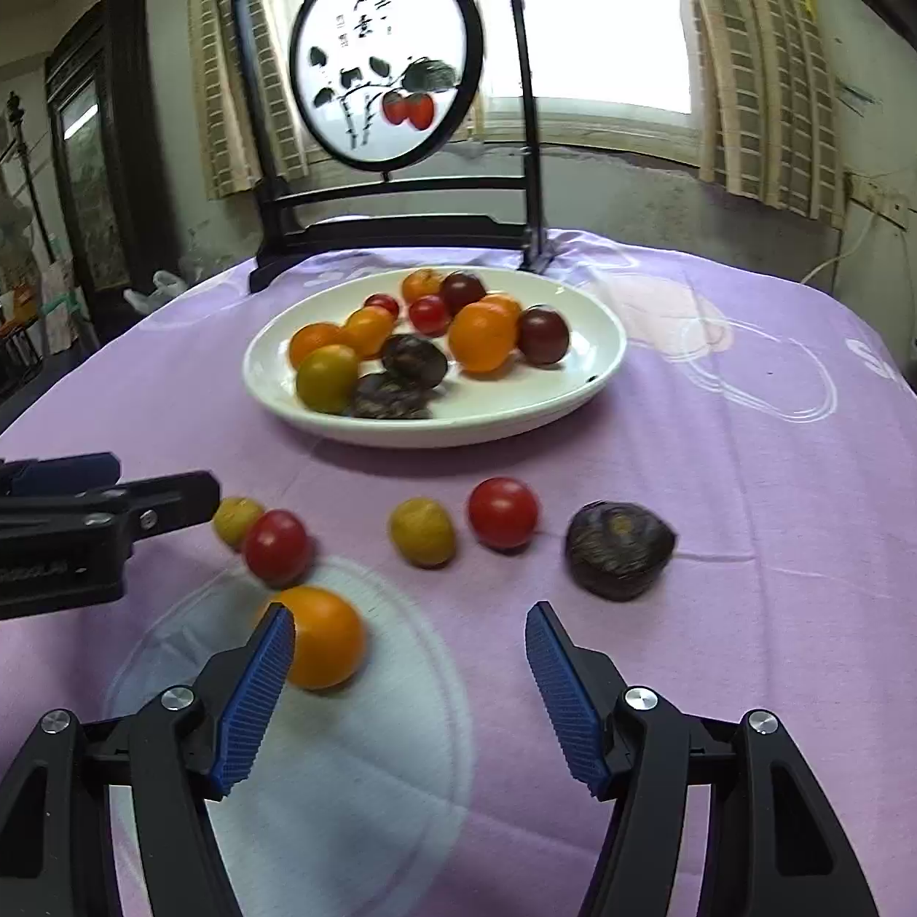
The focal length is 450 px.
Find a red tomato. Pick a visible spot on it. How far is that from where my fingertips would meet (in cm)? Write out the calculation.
Where the fingertips would meet: at (415, 619), depth ≈ 12.9 cm
Red tomato: at (500, 508), depth ≈ 17.8 cm
Ahead = object depth - fingertip depth = 17.8 - 12.9 = 4.9 cm
Right of the fingertips ≈ 3.5 cm
Down from the fingertips ≈ -3.2 cm
Straight-line distance = √(ahead² + right² + down²) = √(4.9² + 3.5² + (-3.2)²) = 6.8 cm
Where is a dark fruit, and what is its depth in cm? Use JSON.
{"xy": [545, 336], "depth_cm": 26.0}
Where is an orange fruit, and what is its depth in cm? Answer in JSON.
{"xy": [480, 340], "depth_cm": 25.1}
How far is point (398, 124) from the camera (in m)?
0.355
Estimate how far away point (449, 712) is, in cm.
14.3
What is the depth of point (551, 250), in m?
0.443
